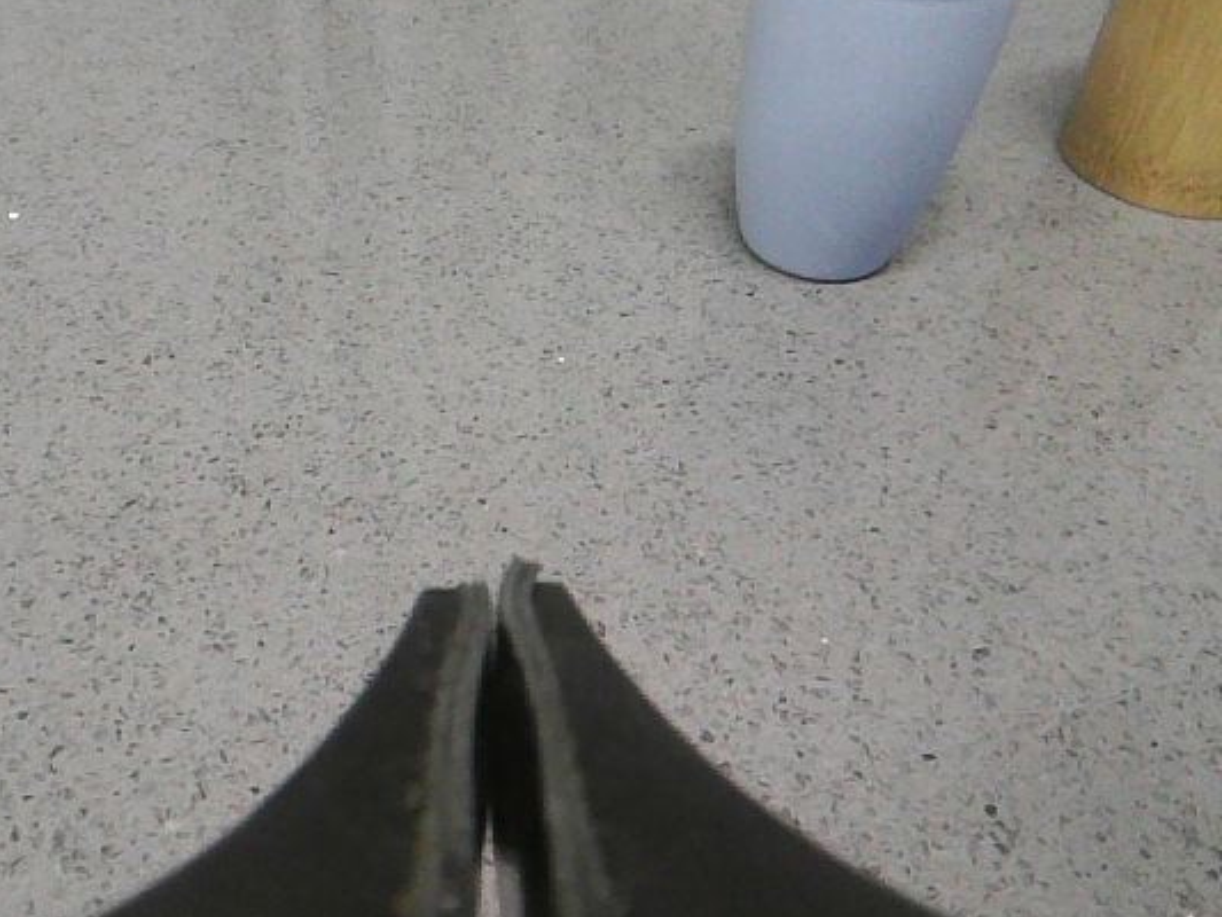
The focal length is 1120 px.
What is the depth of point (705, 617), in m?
0.277
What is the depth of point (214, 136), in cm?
44.3
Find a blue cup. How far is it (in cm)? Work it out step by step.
Position in the image: (872, 46)
Opposite edges: (744, 71), (976, 102)
Apparent size = √((976 − 744)² + (102 − 71)²) = 234 px
True size ≈ 6.7 cm
Distance = focal length × true size ÷ apparent size = 1120 × 6.7 ÷ 234 = 32.1 cm
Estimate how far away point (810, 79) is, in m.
0.326
